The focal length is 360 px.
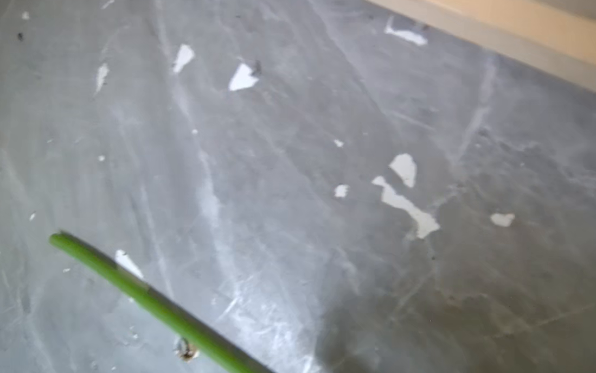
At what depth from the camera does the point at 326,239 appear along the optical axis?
0.395ft

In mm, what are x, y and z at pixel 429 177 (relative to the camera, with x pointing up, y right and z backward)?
(2, 40, -109)

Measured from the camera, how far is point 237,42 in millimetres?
139

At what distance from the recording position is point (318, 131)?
0.124m

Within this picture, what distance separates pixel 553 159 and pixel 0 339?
24.4 centimetres

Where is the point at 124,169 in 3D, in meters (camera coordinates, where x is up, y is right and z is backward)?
(0.006, -0.072, -0.157)

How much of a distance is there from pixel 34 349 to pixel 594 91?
0.235 meters

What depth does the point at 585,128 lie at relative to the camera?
0.309 feet

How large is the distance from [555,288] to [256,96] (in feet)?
0.354

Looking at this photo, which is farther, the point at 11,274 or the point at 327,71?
the point at 11,274

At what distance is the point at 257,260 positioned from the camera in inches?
5.12

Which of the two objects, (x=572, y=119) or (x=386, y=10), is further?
(x=386, y=10)

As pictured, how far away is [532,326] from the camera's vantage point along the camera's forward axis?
0.314 feet

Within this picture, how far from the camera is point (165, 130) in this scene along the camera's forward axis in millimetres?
150

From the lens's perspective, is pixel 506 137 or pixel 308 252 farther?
pixel 308 252

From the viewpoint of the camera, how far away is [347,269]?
0.117 m

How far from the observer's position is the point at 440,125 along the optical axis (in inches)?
4.29

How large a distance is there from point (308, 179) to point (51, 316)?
137mm

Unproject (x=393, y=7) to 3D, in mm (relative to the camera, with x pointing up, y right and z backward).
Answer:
(49, 29, -110)

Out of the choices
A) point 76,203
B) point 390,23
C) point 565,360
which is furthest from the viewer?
point 76,203

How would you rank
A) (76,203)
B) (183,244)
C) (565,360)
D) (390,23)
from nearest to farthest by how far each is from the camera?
(565,360) < (390,23) < (183,244) < (76,203)

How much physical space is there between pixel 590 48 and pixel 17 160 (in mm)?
227

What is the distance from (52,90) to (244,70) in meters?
0.102
